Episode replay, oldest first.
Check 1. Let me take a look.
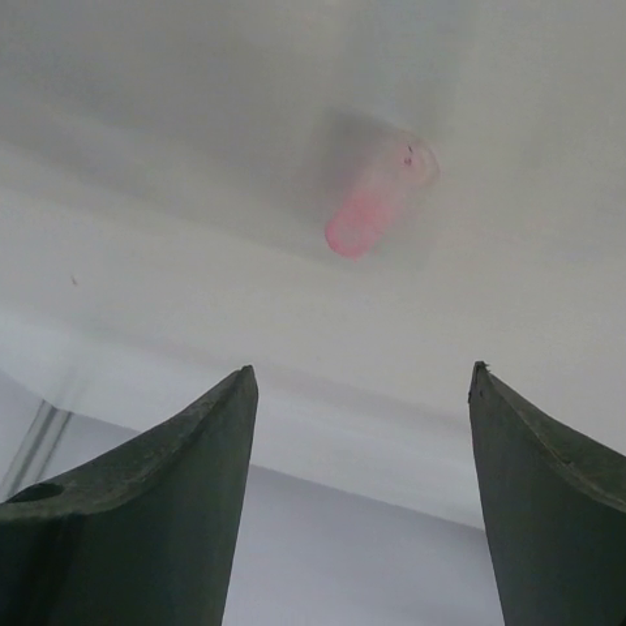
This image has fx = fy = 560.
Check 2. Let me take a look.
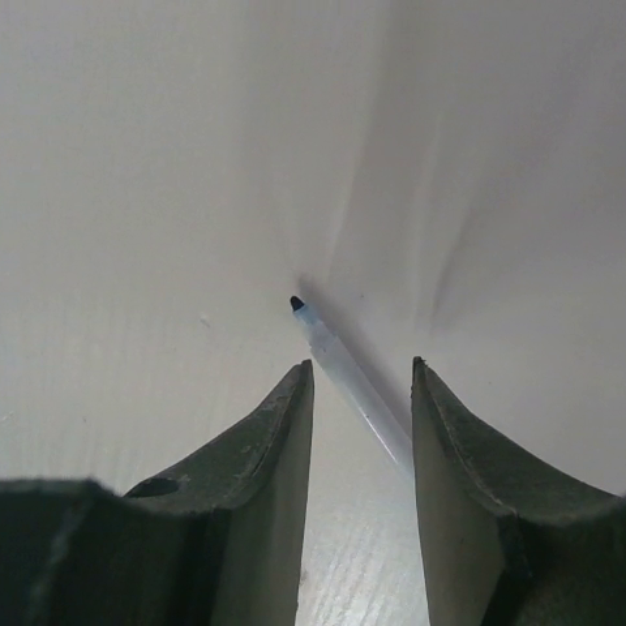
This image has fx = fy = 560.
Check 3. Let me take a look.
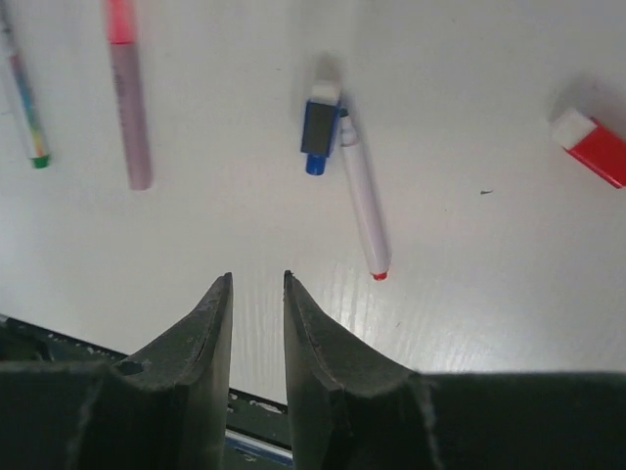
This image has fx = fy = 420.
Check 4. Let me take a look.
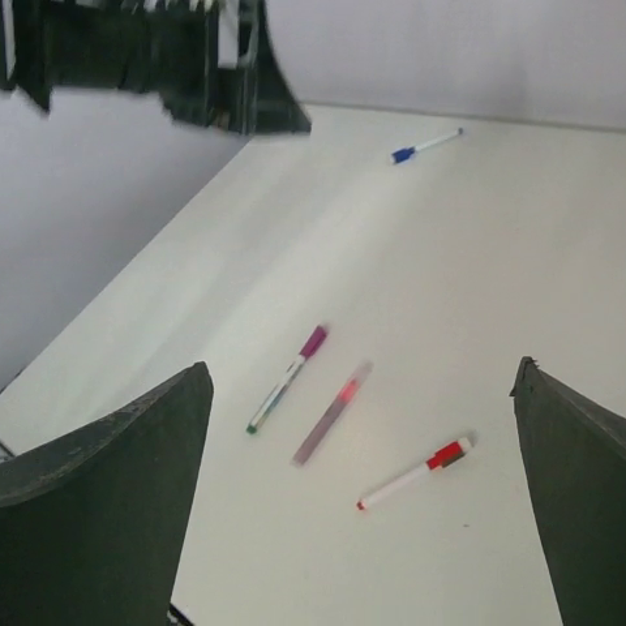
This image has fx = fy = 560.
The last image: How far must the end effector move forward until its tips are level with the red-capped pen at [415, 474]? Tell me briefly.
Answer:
Approx. 0.122 meters.
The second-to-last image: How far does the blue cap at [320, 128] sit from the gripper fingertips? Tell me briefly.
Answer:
About 0.072 meters.
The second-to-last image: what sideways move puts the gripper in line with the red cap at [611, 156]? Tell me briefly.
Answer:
I'd say 0.124 meters to the right.
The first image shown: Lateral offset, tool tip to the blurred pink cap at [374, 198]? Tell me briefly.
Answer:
Estimate: 0.003 meters to the right.
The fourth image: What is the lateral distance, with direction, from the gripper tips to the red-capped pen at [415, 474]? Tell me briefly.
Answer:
0.044 meters to the right to line up with the red-capped pen at [415, 474].
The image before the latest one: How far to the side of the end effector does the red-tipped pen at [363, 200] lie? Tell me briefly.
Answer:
I'd say 0.048 meters to the right.
